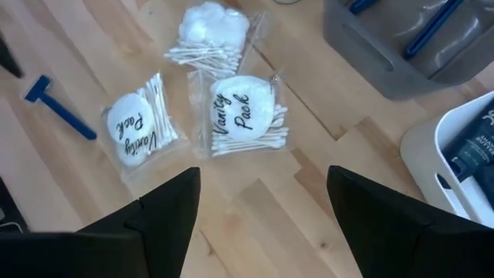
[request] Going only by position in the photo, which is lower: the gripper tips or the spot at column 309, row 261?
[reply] The spot at column 309, row 261
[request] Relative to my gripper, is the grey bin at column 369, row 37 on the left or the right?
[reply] right
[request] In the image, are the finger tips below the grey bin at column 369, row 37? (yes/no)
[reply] Yes
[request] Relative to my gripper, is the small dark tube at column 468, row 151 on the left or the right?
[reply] right
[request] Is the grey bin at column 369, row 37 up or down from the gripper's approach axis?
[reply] up
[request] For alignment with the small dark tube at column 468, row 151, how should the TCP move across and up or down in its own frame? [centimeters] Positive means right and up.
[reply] [18, -3]
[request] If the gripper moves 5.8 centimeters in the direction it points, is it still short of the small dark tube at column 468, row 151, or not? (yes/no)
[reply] Yes
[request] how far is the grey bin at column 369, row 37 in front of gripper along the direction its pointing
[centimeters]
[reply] 12
